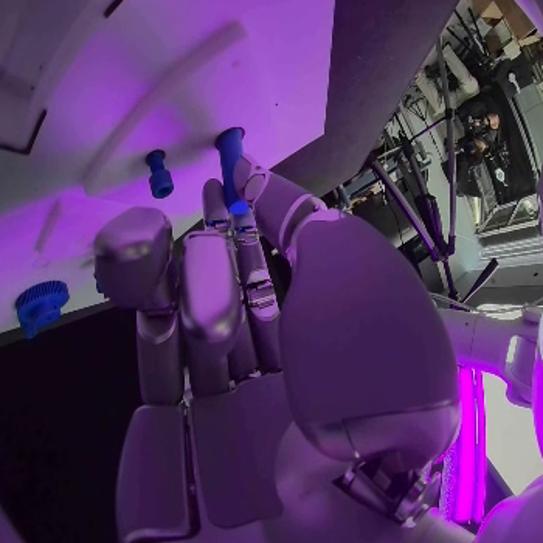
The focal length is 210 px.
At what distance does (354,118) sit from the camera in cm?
21.9

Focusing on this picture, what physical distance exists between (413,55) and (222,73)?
0.193 meters

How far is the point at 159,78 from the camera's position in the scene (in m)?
0.069

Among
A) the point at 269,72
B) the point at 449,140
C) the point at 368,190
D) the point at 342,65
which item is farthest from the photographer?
the point at 368,190

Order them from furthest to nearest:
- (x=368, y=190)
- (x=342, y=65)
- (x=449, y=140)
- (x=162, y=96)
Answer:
(x=368, y=190), (x=449, y=140), (x=342, y=65), (x=162, y=96)

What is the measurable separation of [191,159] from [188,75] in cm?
6.0

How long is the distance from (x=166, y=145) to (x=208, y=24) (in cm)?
6.1

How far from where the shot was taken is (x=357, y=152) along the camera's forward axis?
365 mm

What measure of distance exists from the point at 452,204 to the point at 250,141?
2.110 ft

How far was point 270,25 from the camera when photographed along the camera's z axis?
71mm

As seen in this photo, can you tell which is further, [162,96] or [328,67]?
[328,67]

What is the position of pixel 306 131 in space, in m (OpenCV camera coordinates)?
(0.034, -0.114, 0.191)

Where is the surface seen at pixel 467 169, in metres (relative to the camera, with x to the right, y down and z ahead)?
(2.363, -0.952, 1.677)

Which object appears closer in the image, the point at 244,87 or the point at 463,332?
the point at 244,87

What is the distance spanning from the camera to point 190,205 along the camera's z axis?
19.3cm

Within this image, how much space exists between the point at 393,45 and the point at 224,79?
14.7 cm

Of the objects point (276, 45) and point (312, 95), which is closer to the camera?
point (276, 45)

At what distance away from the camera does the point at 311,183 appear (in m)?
0.400

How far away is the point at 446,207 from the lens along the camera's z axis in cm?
209.1

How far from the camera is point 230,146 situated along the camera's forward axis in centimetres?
12.1

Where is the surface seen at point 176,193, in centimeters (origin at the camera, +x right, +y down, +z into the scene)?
(-7.9, -5.0, 15.7)

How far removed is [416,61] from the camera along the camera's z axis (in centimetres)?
13.9
